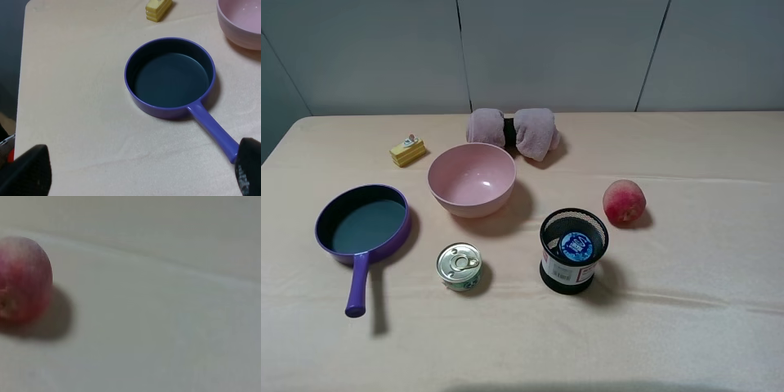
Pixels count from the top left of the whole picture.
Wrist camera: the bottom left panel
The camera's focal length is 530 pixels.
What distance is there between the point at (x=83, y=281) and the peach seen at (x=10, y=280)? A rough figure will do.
about 10 centimeters
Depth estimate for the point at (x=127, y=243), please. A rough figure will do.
about 54 centimeters
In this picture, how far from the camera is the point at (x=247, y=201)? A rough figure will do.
about 60 centimeters
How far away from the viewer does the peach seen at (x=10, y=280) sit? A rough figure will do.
about 41 centimeters
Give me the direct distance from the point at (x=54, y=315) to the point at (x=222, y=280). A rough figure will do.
about 17 centimeters
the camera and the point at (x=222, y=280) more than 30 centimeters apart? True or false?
true
